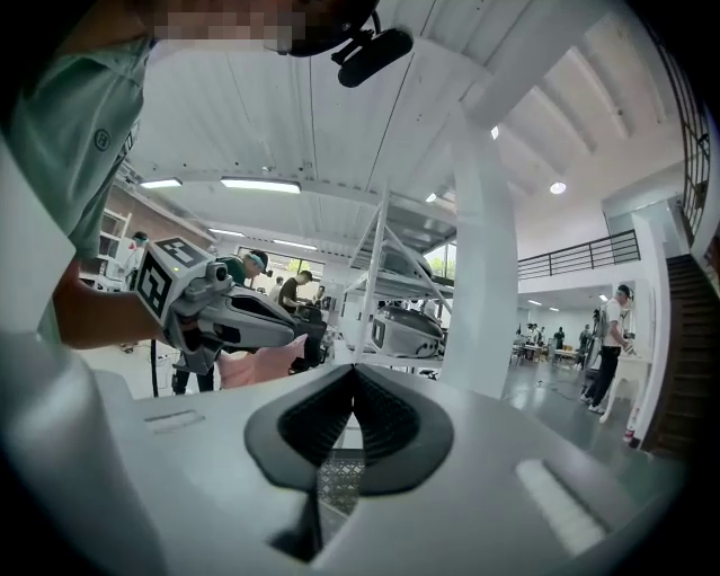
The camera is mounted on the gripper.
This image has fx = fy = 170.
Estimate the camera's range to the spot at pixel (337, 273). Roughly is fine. 551 centimetres
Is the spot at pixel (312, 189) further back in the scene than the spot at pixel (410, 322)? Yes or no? yes
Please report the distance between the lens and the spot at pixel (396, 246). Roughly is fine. 103 centimetres
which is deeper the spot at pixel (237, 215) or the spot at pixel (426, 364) the spot at pixel (237, 215)
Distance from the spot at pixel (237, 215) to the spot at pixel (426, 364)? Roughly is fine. 517 centimetres
